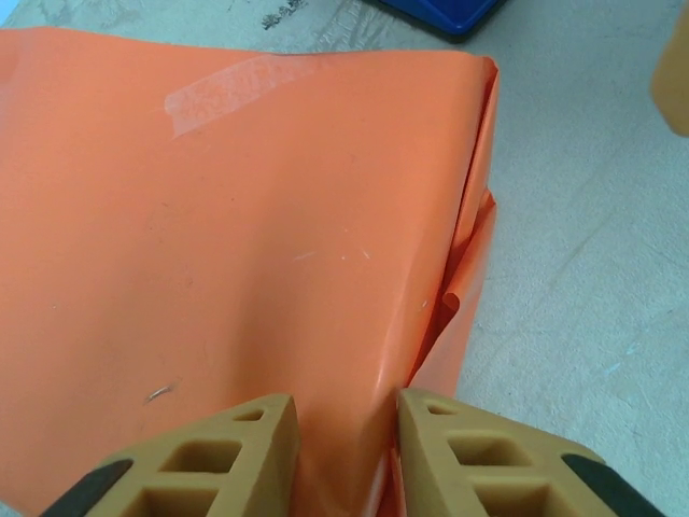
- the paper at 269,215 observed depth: 106 mm
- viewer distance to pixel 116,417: 99 mm
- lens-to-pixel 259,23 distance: 238 mm
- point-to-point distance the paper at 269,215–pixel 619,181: 130 mm
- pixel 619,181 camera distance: 152 mm
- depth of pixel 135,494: 56 mm
